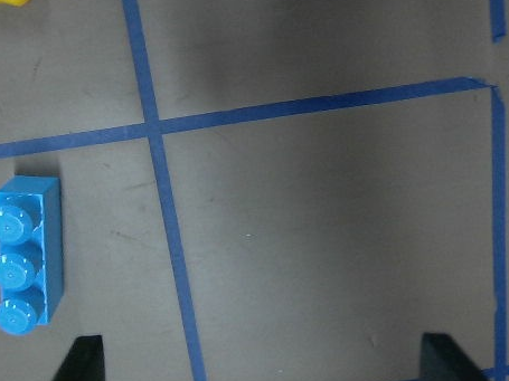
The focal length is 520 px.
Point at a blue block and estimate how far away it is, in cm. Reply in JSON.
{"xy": [26, 219], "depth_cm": 31.7}
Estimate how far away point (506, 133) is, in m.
0.365
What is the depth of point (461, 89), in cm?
35.6
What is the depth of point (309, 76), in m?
0.351
